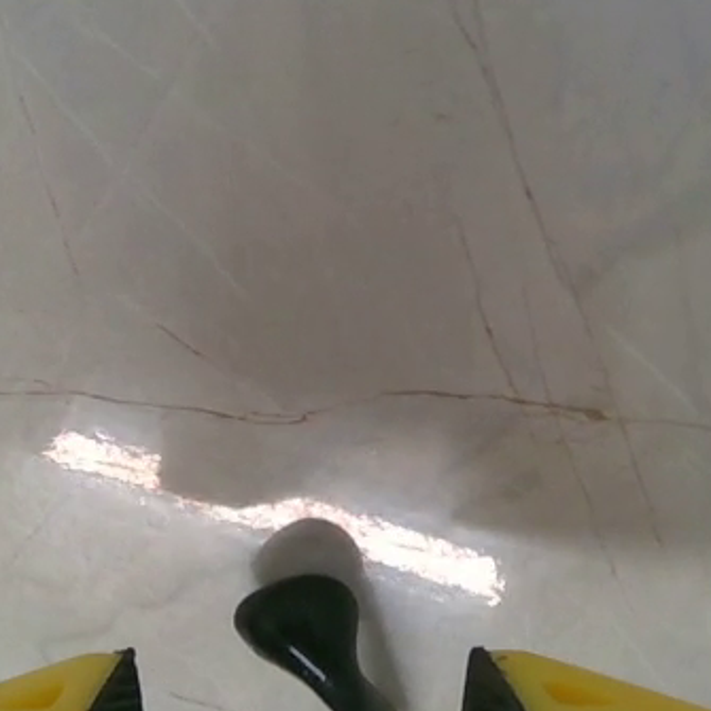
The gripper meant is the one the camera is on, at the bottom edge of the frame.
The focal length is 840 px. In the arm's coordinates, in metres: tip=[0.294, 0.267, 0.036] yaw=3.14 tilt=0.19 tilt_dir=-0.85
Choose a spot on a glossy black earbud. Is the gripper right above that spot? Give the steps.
Glossy black earbud: pixel (300, 620)
Spot straight below the gripper: (316, 602)
Gap right in the image ≈ -0.002 m
Gap up in the image ≈ -0.002 m
Image right, in the arm's axes = (cos(yaw), sin(yaw)) = (cos(3.14), sin(3.14)) = (-1.000, 0.002)
Image up, in the arm's axes = (-sin(yaw), cos(yaw)) = (-0.002, -1.000)
Move = gap right × image right + gap up × image up = -0.002 × (-1.000, 0.002) + (-0.002) × (-0.002, -1.000) = (0.002, 0.002) m
New position = tip + move = (0.294, 0.267) + (0.002, 0.002) = (0.296, 0.269) m
Length of the move = √(0.002² + 0.002²) = 0.003 m
Lined up (within 0.02 m)? 0.003 < 0.02, so yes
